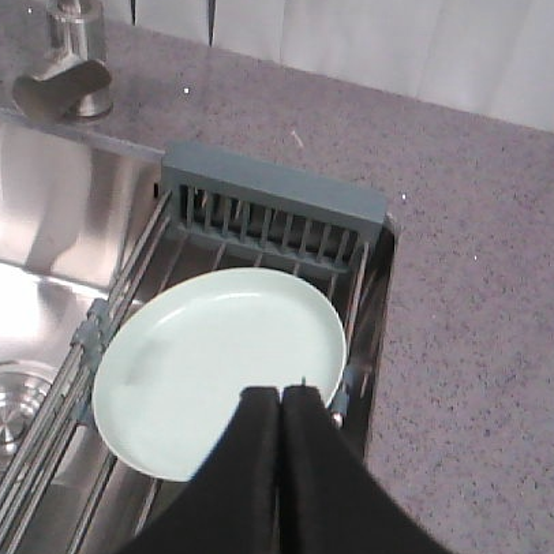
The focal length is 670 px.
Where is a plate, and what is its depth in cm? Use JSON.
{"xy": [224, 332], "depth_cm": 51.5}
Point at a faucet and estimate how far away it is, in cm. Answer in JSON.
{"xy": [67, 86], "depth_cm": 50.8}
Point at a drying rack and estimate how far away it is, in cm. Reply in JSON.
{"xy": [254, 213], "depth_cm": 58.1}
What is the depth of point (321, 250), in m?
0.592
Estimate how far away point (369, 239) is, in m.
0.564
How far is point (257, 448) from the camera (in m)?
0.092
